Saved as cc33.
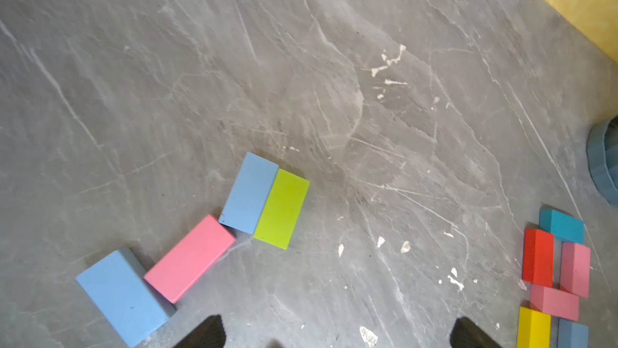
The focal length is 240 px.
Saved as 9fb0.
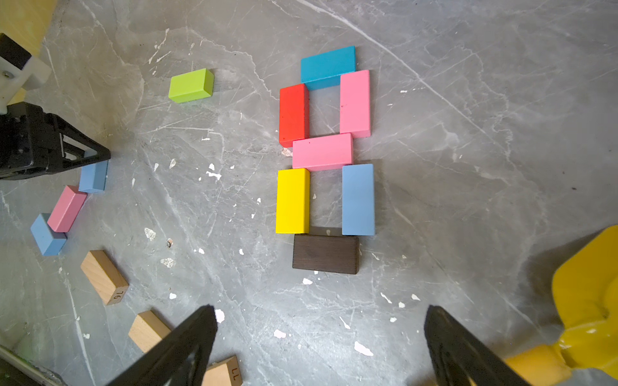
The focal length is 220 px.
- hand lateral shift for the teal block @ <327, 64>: 1cm to the right
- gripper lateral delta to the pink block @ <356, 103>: 4cm to the right
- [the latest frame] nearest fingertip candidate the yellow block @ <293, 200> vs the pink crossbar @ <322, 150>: the yellow block
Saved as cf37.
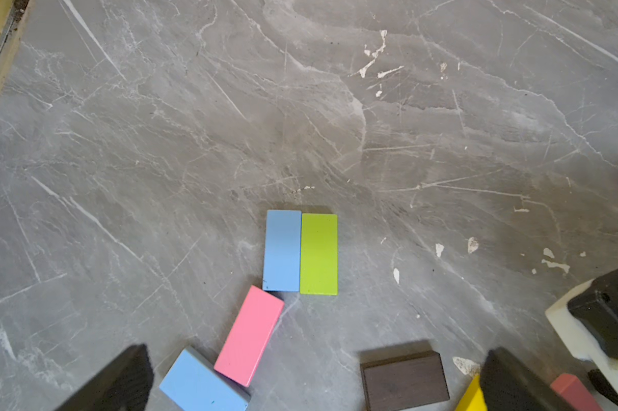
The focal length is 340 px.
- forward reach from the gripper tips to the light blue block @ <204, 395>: 9cm
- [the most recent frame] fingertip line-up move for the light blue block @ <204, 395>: 8cm to the left / 15cm down
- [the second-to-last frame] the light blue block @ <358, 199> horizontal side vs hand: right
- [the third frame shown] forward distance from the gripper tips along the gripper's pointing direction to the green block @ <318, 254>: 16cm
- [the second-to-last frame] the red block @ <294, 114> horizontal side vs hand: left
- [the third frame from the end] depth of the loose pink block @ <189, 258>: 18cm
